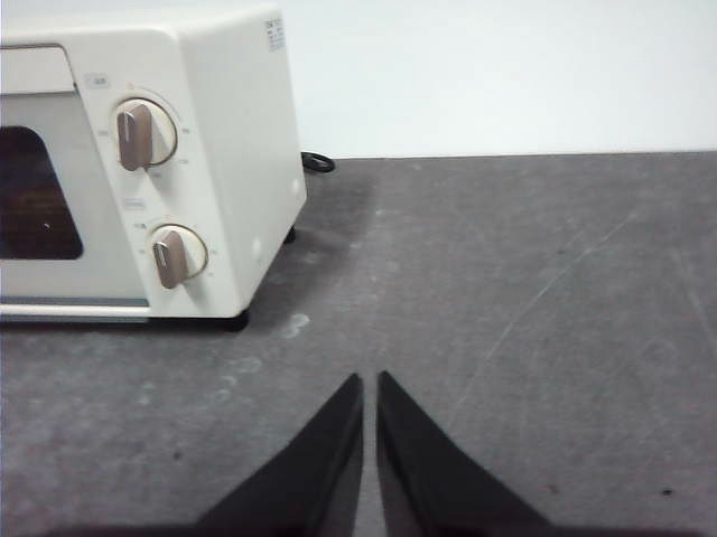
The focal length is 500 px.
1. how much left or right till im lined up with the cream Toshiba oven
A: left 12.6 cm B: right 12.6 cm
A: left 12.6 cm
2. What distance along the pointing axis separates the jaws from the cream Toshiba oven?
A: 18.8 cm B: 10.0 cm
A: 18.8 cm
